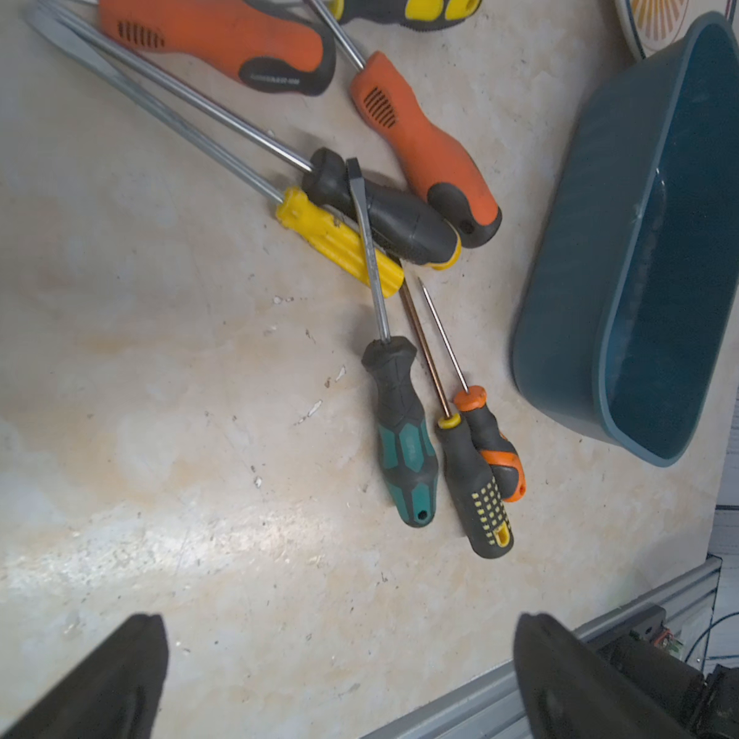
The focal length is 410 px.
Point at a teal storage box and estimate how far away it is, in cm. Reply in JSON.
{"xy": [673, 277], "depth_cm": 32.4}
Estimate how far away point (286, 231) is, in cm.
18.6
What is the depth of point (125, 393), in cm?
15.9
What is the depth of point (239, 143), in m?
0.17
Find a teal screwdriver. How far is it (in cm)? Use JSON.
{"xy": [390, 355], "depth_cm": 19.5}
